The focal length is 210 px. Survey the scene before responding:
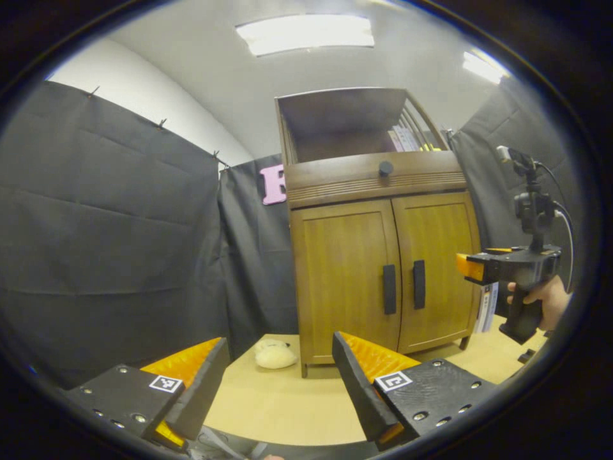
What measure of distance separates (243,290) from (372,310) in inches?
36.95

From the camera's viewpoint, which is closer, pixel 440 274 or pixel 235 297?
pixel 440 274

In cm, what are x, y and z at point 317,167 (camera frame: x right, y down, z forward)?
(3.6, -19.9, 54.9)

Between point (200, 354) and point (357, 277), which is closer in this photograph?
point (200, 354)

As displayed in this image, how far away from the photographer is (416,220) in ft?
1.527

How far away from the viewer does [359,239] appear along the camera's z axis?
0.500 meters

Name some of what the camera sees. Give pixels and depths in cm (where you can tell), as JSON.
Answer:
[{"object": "table", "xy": [274, 402]}, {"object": "round knob", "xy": [385, 168], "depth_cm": 49.6}, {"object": "wooden shoe cabinet", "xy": [376, 268], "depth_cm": 48.1}]

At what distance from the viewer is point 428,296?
0.422 m

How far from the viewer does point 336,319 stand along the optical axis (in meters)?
0.477

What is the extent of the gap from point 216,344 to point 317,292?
0.399 meters

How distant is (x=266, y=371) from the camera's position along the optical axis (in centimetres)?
52.0

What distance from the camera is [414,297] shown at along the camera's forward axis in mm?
436

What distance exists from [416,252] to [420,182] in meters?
0.206

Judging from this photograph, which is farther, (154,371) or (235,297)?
(235,297)

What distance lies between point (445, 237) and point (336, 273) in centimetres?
30.1

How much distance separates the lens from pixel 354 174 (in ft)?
1.723

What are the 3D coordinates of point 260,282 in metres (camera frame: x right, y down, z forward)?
(-0.278, 0.370, 1.195)

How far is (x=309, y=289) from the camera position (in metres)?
0.499
